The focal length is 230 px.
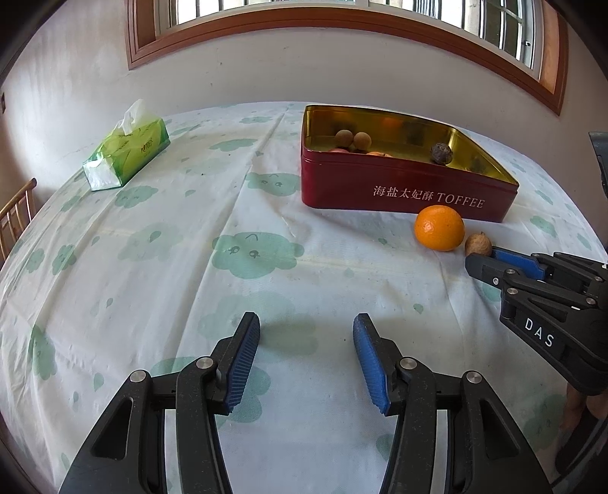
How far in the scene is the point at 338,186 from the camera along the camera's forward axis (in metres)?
0.180

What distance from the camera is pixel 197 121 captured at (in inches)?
16.13

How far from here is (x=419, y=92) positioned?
0.483 metres

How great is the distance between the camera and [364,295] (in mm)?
141

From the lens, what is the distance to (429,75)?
43.7 centimetres

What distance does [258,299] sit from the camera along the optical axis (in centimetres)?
13.9

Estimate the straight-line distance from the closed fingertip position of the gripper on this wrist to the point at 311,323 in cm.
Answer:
0.5

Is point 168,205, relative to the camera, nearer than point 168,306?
No

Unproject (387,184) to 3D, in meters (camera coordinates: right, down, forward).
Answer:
(0.066, -0.059, 0.176)

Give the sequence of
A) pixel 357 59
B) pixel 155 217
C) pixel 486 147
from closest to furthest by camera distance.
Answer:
1. pixel 155 217
2. pixel 486 147
3. pixel 357 59

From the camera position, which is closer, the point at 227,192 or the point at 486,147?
the point at 227,192

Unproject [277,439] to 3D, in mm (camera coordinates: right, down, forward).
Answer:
(-14, 87, 86)

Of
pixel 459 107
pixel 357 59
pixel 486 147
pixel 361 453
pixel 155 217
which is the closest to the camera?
pixel 361 453

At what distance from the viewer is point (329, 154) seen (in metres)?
0.161

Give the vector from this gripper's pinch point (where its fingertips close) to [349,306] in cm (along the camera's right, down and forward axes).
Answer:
(2.6, -0.6, 0.6)

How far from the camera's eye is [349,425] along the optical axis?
3.58 inches

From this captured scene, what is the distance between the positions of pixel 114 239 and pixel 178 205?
3.04 inches

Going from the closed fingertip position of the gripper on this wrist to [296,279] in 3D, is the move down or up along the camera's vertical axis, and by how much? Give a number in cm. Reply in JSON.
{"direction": "up", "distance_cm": 2.0}

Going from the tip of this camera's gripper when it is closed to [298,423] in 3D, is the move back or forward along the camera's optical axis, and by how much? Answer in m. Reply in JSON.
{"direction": "back", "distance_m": 0.038}

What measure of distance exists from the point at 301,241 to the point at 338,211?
0.048 meters

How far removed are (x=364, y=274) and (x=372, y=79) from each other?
0.617m

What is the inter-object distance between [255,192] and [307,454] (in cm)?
20.7

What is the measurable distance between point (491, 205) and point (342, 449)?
0.247m

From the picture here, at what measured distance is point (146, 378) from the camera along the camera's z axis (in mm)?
60

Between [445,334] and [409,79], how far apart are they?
0.670m

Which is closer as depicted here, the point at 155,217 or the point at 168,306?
the point at 168,306

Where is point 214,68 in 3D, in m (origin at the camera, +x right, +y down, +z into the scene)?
(-0.271, -0.560, 0.483)
